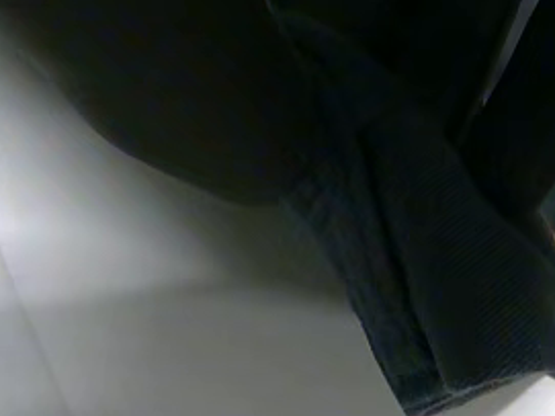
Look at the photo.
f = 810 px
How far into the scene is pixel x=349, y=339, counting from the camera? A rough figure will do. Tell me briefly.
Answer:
Approximately 21 centimeters.
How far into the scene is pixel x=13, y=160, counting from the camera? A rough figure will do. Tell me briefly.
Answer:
Approximately 19 centimeters.
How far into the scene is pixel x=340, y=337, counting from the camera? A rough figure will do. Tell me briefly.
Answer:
Approximately 21 centimeters.
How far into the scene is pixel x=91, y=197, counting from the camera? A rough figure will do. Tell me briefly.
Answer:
Approximately 20 centimeters.
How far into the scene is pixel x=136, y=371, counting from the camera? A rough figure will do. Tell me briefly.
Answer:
Approximately 17 centimeters.
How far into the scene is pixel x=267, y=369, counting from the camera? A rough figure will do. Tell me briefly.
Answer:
Approximately 19 centimeters.
